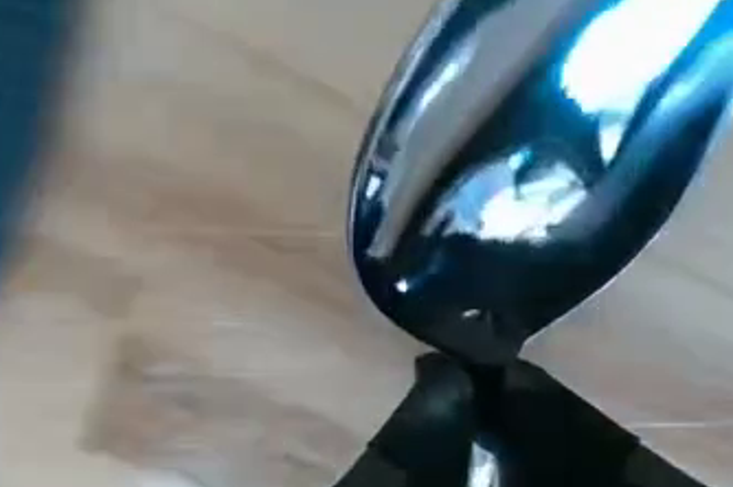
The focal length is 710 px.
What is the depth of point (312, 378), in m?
0.123
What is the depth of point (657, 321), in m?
0.113
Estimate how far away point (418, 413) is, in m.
0.082
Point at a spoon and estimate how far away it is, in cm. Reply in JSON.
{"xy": [567, 88], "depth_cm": 9.0}
